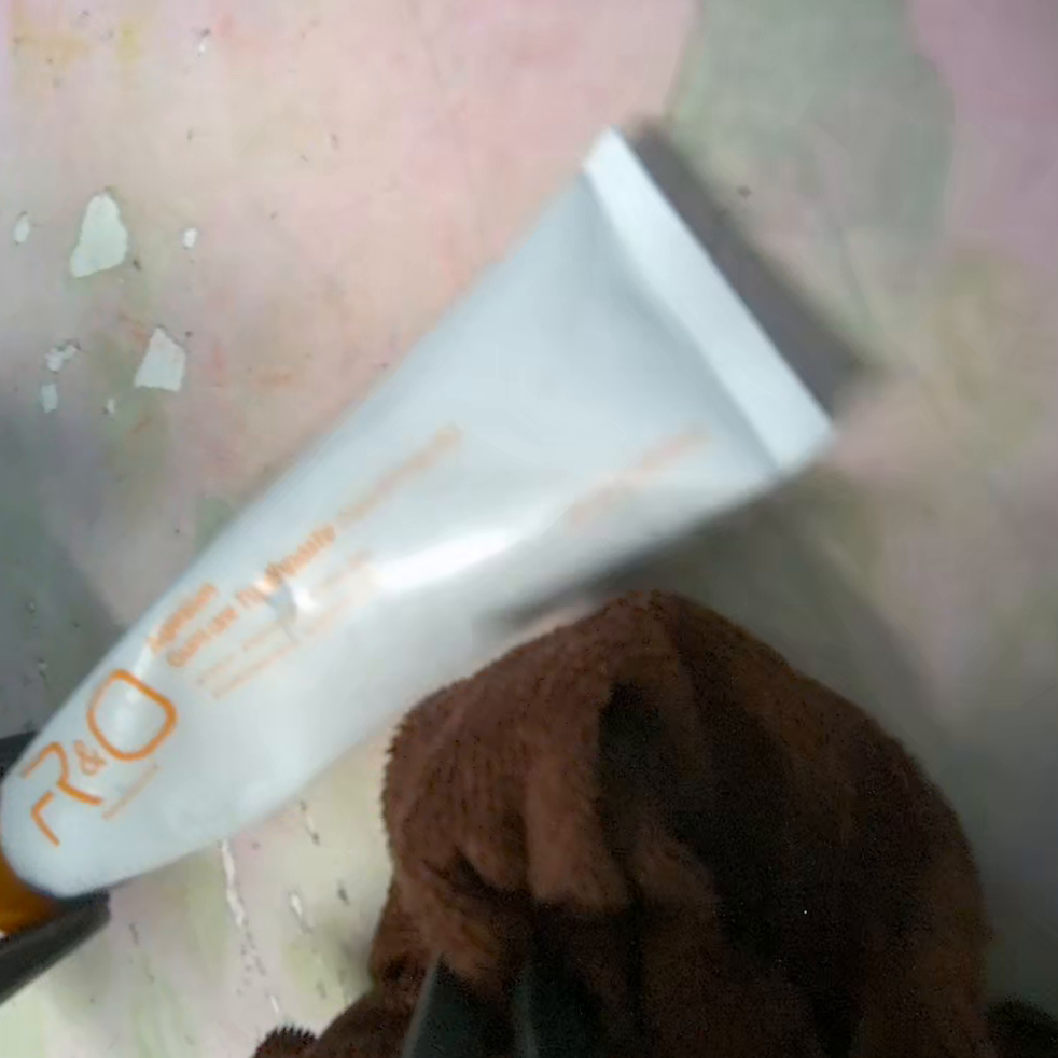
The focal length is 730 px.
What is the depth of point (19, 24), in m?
0.184
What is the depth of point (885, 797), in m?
0.084
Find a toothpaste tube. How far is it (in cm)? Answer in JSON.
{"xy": [596, 406], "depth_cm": 8.7}
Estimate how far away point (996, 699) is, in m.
0.085
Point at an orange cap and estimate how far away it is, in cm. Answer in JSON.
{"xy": [8, 901], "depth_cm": 13.6}
